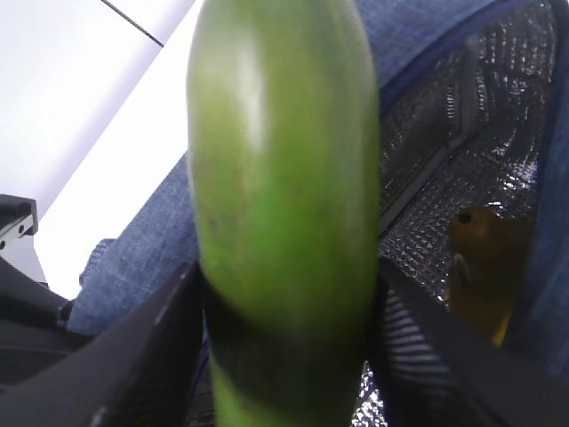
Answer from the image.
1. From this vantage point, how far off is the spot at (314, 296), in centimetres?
Estimated at 9.0cm.
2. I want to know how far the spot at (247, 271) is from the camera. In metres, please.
Approximately 0.089m.
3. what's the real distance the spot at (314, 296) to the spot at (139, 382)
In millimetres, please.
It comes to 36mm.
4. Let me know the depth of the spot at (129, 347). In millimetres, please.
Approximately 77mm.
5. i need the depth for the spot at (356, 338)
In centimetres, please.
I'd say 10.1cm.
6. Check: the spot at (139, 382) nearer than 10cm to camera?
Yep
